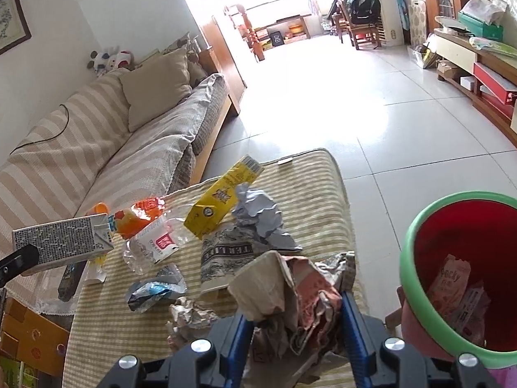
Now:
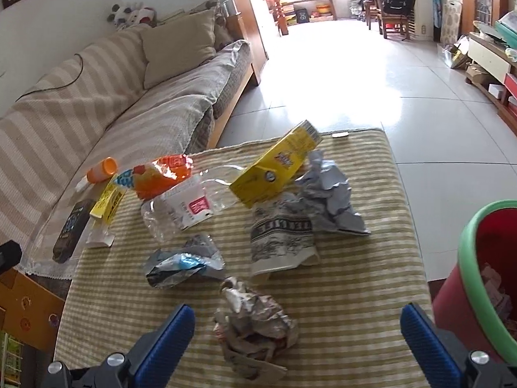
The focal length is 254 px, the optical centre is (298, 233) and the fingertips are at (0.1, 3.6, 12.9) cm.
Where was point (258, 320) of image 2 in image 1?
[194, 328]
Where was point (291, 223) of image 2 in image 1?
[231, 248]
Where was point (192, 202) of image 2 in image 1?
[158, 239]
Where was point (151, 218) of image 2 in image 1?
[130, 255]
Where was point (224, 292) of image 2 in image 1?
[170, 307]
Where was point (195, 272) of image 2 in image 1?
[162, 296]
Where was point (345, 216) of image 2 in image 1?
[273, 237]
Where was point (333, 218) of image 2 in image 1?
[265, 240]
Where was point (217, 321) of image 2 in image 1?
[169, 332]
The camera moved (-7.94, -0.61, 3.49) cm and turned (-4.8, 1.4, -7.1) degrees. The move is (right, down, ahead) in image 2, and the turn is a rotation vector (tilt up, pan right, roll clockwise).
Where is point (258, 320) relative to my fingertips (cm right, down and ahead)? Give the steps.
Same point in image 1: (194, 328)
Lens distortion: too large to triangulate
Estimated depth ≈ 18.0 cm
Right of the camera ≈ -3.0 cm
Down from the camera ≈ 6.5 cm
Offset = (right, down, depth) - fingertips = (-3.0, 6.5, 18.0) - (0.1, 3.6, 12.9) = (-3.1, 2.9, 5.1) cm
Would the fingertips close on that exact spot? no
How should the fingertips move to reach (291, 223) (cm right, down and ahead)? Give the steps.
Same point in image 1: (231, 248)
Lens distortion: small
With the camera's turn undone = (231, 248) rotated by (4.8, -1.4, 7.1) degrees = (224, 218)
Shift in x = 224 - 291 = -67 px
Pixels from centre = 224 - 298 = -74 px
Depth = (focal length · move right - pixels from centre · move ahead) / shift = (254 · (-7.94) - (-74) · 3.49) / (-67) = (-2016.76 - (-258.26)) / (-67) = -1758.5 / (-67) = 26.2 cm
Right of the camera = (x - centre x) · depth / focal length = (291 - 298) · 26.2 / 254 = -0.7 cm
Down from the camera = (y - centre y) · depth / focal length = (223 - 233) · 26.2 / 254 = -1.0 cm
Offset = (right, down, depth) - fingertips = (-0.7, -1.0, 26.2) - (0.1, 3.6, 12.9) = (-0.8, -4.6, 13.3) cm
Would the fingertips close on that exact spot? no
